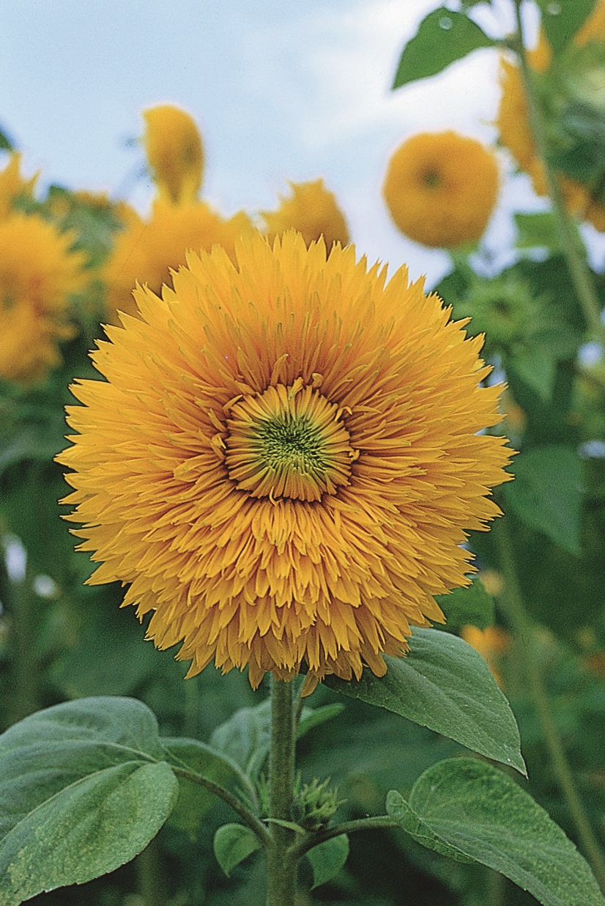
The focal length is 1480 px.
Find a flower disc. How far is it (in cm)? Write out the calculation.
Position in the image: (283, 459)
Edges: (233, 666), (338, 245)
Size in pixels = √((338 − 233)² + (666 − 245)²) = 434 px
Physical size ≈ 15.7 cm
Depth = focal length × physical size / size in pixels = 1480 × 15.7 / 434 = 53.5 cm
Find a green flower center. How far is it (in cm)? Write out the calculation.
Position in the image: (288, 444)
Edges: (228, 432), (356, 457)
Size in pixels = √((356 − 228)² + (457 − 432)²) = 130 px
Physical size ≈ 4.8 cm
Depth = focal length × physical size / size in pixels = 1480 × 4.8 / 130 = 54.6 cm
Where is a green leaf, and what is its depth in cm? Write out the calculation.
Position in the image: (443, 695)
Edges: (327, 676), (517, 731)
Size in pixels = √((517 − 327)² + (731 − 676)²) = 198 px
Physical size ≈ 7.3 cm
Depth = focal length × physical size / size in pixels = 1480 × 7.3 / 198 = 54.6 cm
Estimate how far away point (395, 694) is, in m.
0.541
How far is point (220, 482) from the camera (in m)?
0.545
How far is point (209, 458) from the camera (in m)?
0.542
